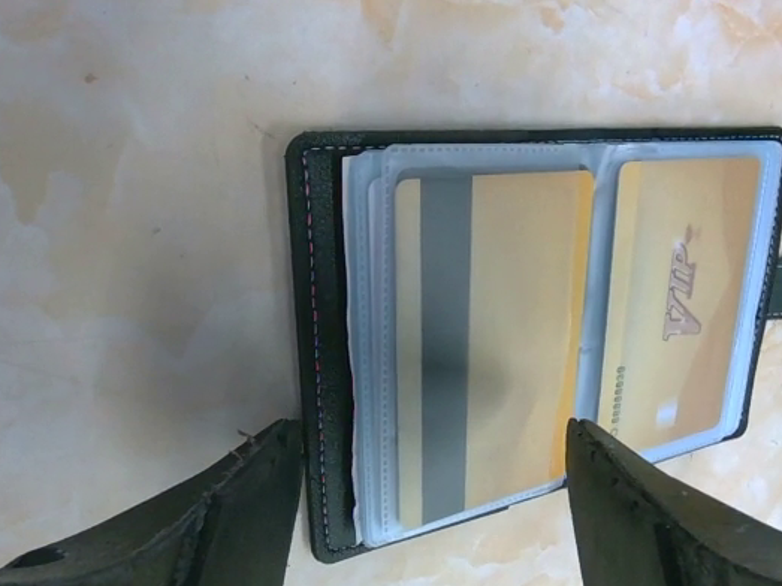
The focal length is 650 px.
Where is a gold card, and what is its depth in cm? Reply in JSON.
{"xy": [488, 229], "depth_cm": 15.1}
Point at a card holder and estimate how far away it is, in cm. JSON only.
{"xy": [537, 266], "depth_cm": 16.0}
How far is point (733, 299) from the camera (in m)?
0.20
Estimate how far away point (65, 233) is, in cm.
12.0
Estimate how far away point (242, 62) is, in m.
0.12
